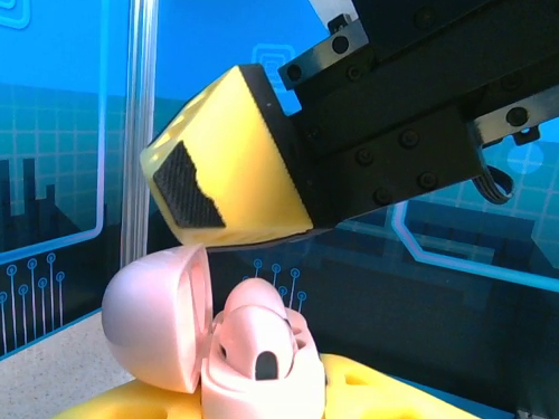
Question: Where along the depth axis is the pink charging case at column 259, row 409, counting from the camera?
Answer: Its depth is about 0.060 metres.

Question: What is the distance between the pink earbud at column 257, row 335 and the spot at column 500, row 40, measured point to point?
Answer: About 0.109 metres.

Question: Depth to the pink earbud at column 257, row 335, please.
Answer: The camera is 0.064 metres from the pink earbud at column 257, row 335.

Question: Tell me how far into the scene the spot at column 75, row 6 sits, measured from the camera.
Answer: I'd say 0.666 metres.

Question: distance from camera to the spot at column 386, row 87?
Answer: 0.139 metres.

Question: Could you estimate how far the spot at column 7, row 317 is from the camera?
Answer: Looks like 0.648 metres.

